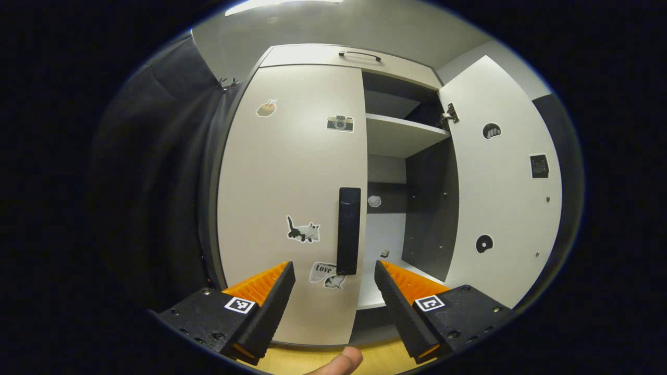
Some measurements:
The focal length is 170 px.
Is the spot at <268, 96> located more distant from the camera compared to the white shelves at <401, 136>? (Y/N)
N.
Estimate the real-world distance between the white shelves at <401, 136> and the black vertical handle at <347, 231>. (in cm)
I'd say 30.2 cm.
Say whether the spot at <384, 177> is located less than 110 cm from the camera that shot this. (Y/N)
Y.
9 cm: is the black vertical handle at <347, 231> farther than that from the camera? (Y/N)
Y.
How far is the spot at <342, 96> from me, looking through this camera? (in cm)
The camera is 27.8 cm from the spot at <342, 96>.
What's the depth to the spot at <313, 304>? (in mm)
Around 237 mm.
